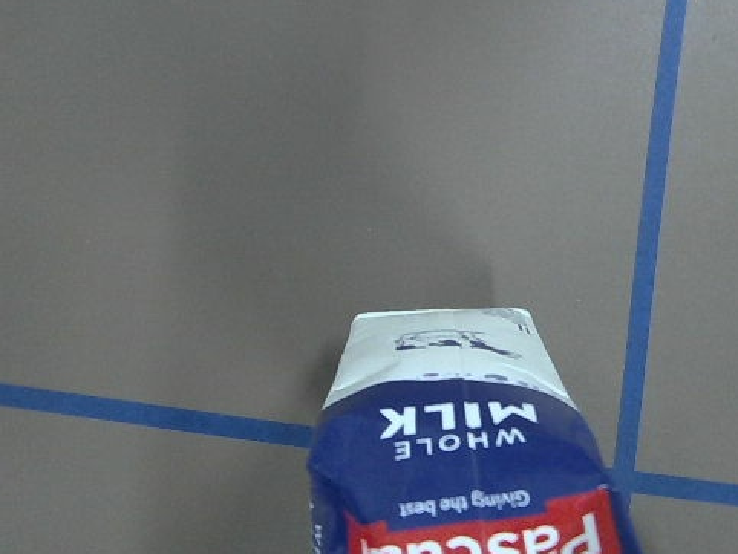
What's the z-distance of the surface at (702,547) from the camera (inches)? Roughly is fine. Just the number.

13

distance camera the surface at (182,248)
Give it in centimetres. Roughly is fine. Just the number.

34

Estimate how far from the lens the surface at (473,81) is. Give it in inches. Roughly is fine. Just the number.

13

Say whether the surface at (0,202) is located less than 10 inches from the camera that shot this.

no

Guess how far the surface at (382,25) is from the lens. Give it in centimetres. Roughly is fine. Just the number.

33

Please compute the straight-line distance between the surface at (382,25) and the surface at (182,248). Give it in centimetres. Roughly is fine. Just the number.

14

